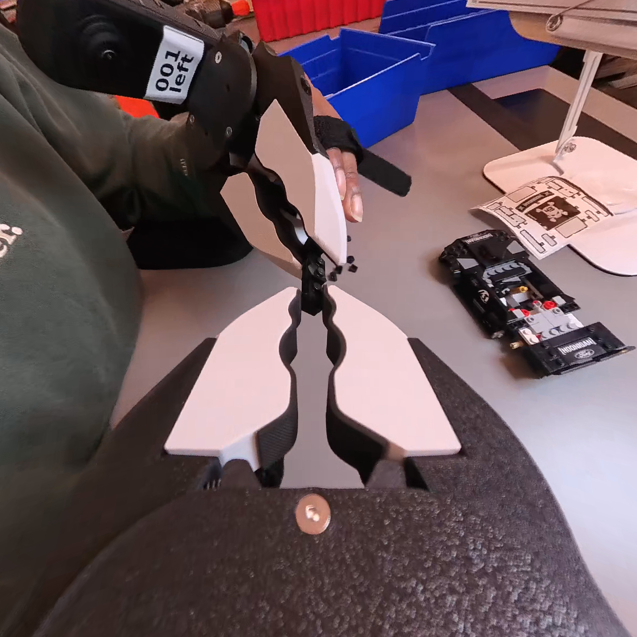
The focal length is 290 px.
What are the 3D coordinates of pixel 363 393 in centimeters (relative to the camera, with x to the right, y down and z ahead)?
(1.2, 1.9, 7.7)

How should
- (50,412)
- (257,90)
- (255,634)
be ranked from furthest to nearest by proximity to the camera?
(50,412) > (257,90) > (255,634)

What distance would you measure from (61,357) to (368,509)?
27.4 cm

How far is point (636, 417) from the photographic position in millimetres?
228

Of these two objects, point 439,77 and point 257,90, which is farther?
point 439,77

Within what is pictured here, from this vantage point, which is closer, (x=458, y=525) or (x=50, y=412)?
(x=458, y=525)

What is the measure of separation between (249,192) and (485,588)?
0.600 ft

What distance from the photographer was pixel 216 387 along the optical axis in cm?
7.8

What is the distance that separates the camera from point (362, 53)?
1.638ft

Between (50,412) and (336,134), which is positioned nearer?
(336,134)

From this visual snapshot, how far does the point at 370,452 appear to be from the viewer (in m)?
0.069

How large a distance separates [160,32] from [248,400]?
18.6 centimetres

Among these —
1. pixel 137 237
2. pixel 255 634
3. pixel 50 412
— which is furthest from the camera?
pixel 137 237

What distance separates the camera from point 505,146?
430 mm

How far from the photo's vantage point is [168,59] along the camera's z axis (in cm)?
15.4

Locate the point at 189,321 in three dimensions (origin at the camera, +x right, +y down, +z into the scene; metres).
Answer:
(-0.146, 0.003, 0.326)

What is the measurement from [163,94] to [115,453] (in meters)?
0.200

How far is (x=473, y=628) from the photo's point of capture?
40 mm

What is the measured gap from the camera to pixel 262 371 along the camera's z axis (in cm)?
8.3

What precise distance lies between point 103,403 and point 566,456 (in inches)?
14.76

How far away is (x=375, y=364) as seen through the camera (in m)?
0.086

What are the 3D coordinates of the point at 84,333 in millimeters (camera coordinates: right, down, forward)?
(-202, 12, 249)
